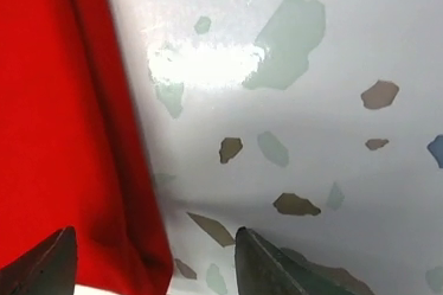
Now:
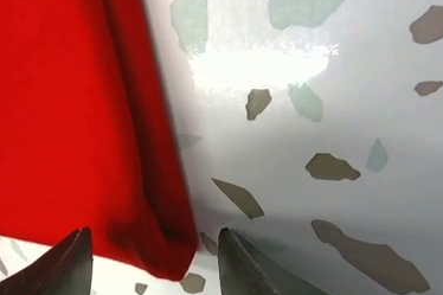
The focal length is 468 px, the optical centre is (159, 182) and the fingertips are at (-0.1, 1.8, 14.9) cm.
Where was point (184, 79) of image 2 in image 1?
[160, 126]
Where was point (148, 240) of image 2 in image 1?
[127, 261]
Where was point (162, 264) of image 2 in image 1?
[140, 285]
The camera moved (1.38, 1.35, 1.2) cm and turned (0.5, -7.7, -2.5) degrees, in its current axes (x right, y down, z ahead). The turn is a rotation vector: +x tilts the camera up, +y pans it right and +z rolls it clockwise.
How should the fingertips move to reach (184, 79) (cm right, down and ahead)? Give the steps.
In image 1: (160, 126)
Lens distortion: small
Corrected for the turn = (160, 126) rotated by (-0.5, 7.7, 2.5) degrees = (226, 131)
Shift in y = 131 − 79 = 52 px
Pixels from centre = 131 − 182 = -51 px
Depth = (focal length × move down − pixels from centre × move ahead) ÷ shift = (468 × 1.35 − (-51) × 1.2) ÷ 52 = (631.8 − (-61.2)) ÷ 52 = 693 ÷ 52 = 13.3 cm
Right of the camera = (x − centre x) × depth ÷ focal length = (184 − 159) × 13.3 ÷ 468 = 0.7 cm
Down from the camera = (y − centre y) × depth ÷ focal length = (79 − 182) × 13.3 ÷ 468 = -2.9 cm
Offset = (right, down, depth) − fingertips = (0.7, -2.9, 13.3) − (-0.1, 1.8, 14.9) = (0.8, -4.7, -1.6) cm
Would closing now pinch that exact spot? no
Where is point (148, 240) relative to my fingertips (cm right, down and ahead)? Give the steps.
In image 1: (127, 261)
Lens distortion: small
Corrected for the turn = (127, 261) rotated by (-0.5, 7.7, 2.5) degrees = (186, 265)
Shift in x = 186 − 148 = 38 px
Pixels from centre = 186 − 159 = 27 px
Depth = (focal length × move right − pixels from centre × move ahead) ÷ shift = (468 × 1.38 − 27 × 1.2) ÷ 38 = (645.84 − 32.4) ÷ 38 = 613.44 ÷ 38 = 16.1 cm
Right of the camera = (x − centre x) × depth ÷ focal length = (148 − 159) × 16.1 ÷ 468 = -0.4 cm
Down from the camera = (y − centre y) × depth ÷ focal length = (240 − 182) × 16.1 ÷ 468 = 2.0 cm
Offset = (right, down, depth) − fingertips = (-0.4, 2.0, 16.1) − (-0.1, 1.8, 14.9) = (-0.3, 0.2, 1.2) cm
Would closing now pinch that exact spot? maybe
